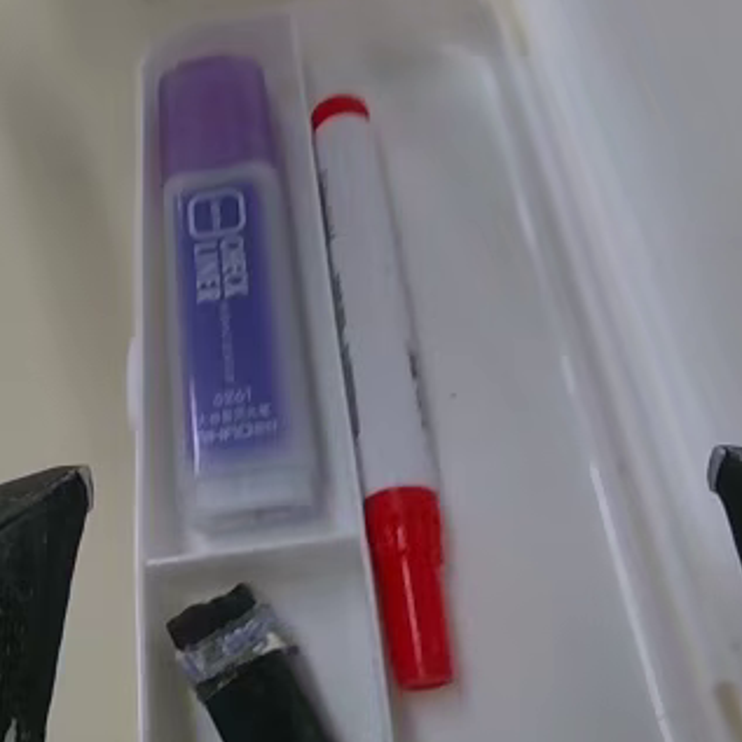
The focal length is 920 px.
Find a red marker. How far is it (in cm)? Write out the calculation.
Position in the image: (378, 394)
Opposite edges: (352, 397), (417, 388)
Apparent span = sqrt((417 - 352)^2 + (397 - 388)^2) = 66 px
Real span: about 1.3 cm
Depth = focal length * real span / apparent span = 920 * 1.3 / 66 = 18.1 cm
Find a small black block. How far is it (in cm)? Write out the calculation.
Position in the image: (268, 733)
Opposite edges: (221, 738), (314, 690)
Apparent span = sqrt((314 - 221)^2 + (738 - 690)^2) = 105 px
Real span: about 1.7 cm
Depth = focal length * real span / apparent span = 920 * 1.7 / 105 = 14.9 cm
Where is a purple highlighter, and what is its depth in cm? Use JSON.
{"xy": [230, 335], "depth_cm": 17.8}
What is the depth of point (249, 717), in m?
0.15
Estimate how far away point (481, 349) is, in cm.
19.5
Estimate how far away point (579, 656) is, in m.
0.16
